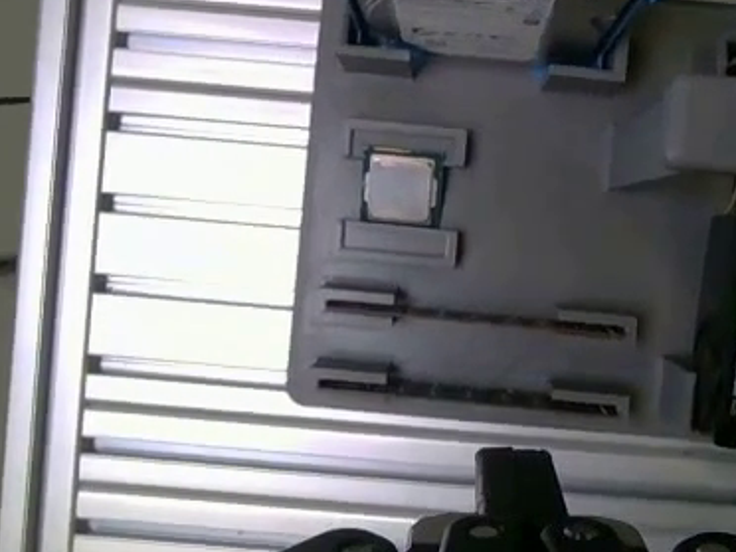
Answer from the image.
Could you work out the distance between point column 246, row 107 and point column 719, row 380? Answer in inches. approx. 9.7 inches
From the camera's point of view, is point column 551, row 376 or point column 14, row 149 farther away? point column 14, row 149
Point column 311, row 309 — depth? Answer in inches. approx. 14.7 inches
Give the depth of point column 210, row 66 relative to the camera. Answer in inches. approx. 15.1 inches
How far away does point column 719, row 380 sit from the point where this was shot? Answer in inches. approx. 11.8 inches
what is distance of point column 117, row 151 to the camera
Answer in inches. approx. 15.3 inches
